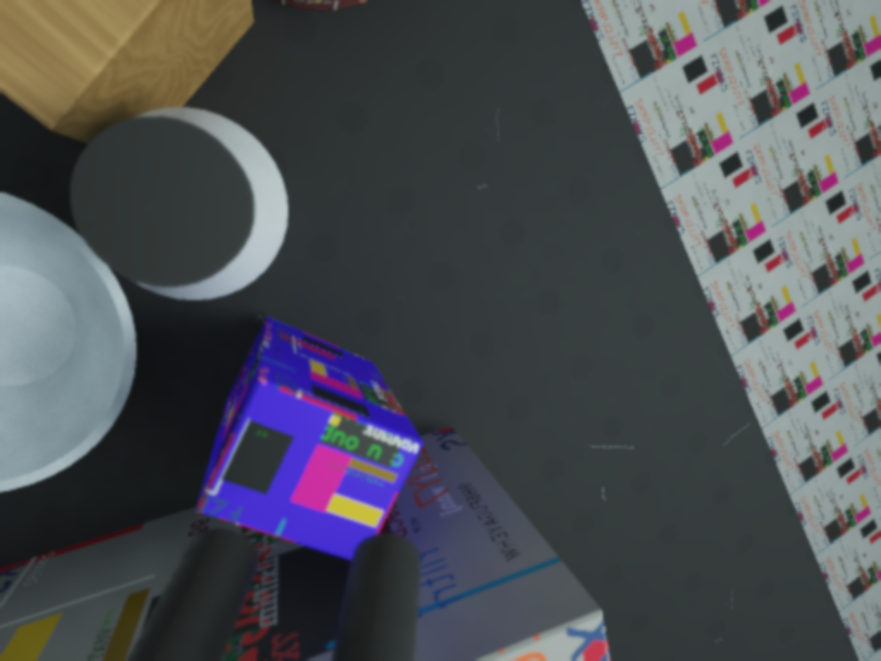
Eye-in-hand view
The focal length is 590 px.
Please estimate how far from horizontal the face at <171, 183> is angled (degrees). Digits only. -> 0
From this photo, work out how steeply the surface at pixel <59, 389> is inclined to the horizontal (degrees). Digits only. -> 52
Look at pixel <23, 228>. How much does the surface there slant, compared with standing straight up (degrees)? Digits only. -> 34
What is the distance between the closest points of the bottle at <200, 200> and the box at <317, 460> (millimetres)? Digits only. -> 18
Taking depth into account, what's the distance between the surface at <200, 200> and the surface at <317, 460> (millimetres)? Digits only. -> 64
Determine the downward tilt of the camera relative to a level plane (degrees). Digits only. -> 72
